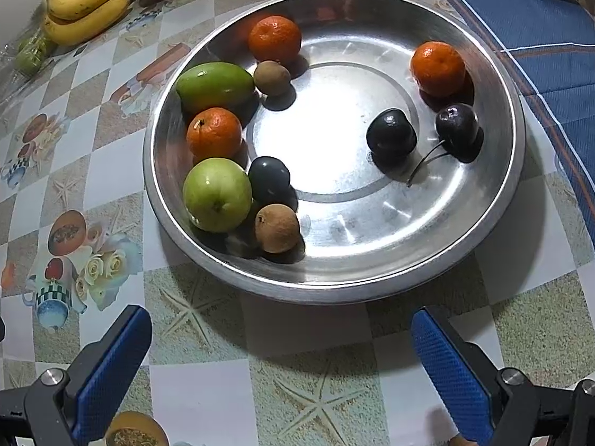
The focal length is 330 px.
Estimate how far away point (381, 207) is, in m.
0.179
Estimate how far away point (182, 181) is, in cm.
20.2
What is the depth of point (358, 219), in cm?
18.0
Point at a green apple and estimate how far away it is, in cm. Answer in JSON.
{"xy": [217, 195], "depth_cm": 15.7}
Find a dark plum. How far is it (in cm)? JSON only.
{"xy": [269, 177], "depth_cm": 18.3}
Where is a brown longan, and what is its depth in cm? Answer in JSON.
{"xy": [276, 228], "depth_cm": 16.7}
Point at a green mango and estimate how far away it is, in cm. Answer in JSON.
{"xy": [214, 86], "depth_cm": 20.4}
